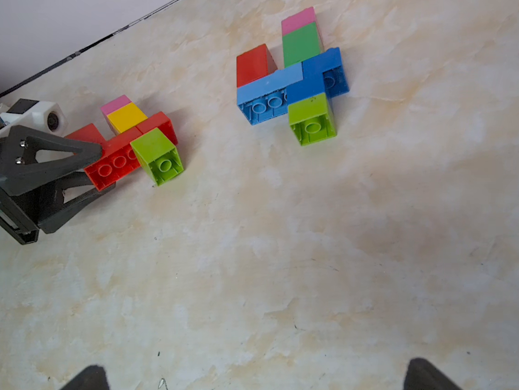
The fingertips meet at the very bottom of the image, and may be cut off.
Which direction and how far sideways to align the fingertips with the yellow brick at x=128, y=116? 14.4 cm to the left
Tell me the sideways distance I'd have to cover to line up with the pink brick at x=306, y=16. 4.3 cm to the right
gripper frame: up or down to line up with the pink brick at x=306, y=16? up
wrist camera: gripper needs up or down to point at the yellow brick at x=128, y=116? up
